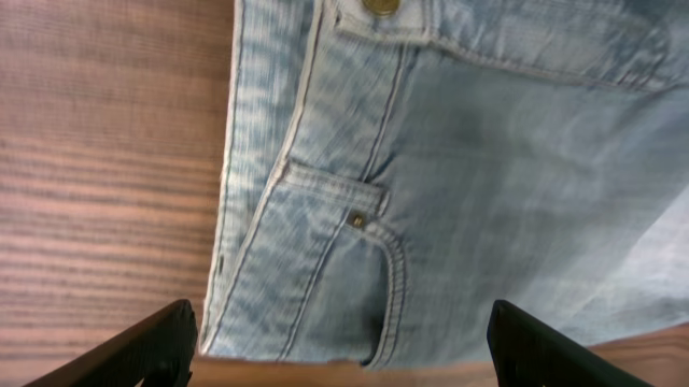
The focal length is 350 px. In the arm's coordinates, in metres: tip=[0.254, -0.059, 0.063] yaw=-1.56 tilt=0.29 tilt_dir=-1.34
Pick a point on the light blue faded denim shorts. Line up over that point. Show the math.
Light blue faded denim shorts: pixel (455, 171)
Spot straight below the gripper: (300, 213)
Error right in the image ≈ 0.077 m
Error up in the image ≈ 0.012 m
Image right, in the arm's axes = (cos(yaw), sin(yaw)) = (cos(-1.56), sin(-1.56)) = (0.011, -1.000)
Image up, in the arm's axes = (-sin(yaw), cos(yaw)) = (1.000, 0.011)
Move = error right × image right + error up × image up = 0.077 × (0.011, -1.000) + 0.012 × (1.000, 0.011) = (0.013, -0.077) m
New position = tip + move = (0.254, -0.059) + (0.013, -0.077) = (0.267, -0.136) m
Distance to move = √(0.013² + (-0.077)²) = 0.078 m
Lined up already (within 0.02 m)? 0.078 ≥ 0.02, so no
